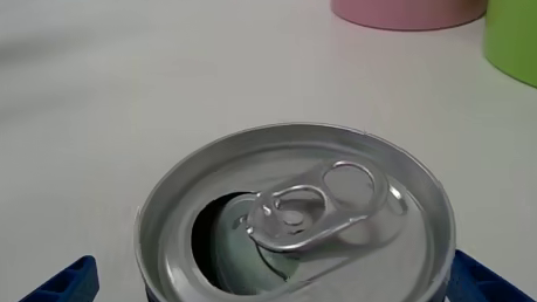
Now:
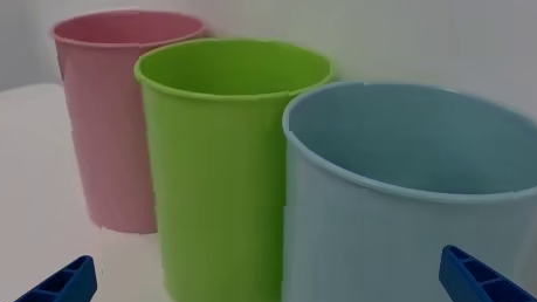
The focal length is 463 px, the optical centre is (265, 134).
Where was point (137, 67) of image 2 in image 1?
out of view
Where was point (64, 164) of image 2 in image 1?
out of view
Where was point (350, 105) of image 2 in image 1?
out of view
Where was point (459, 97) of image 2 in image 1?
out of view
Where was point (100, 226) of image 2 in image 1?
[359, 25]
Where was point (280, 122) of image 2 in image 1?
out of view
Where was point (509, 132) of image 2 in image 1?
out of view
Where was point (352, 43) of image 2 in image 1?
out of view
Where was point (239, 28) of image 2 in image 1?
out of view
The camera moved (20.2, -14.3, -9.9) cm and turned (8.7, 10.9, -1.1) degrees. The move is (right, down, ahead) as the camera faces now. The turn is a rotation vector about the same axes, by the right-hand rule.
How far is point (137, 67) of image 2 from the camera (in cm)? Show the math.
Same point in image 1: out of view, so can't triangulate
Depth by eye ≈ 37.1 cm
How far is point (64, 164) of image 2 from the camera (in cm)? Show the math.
Same point in image 1: out of view, so can't triangulate
Depth by eye ≈ 68.1 cm
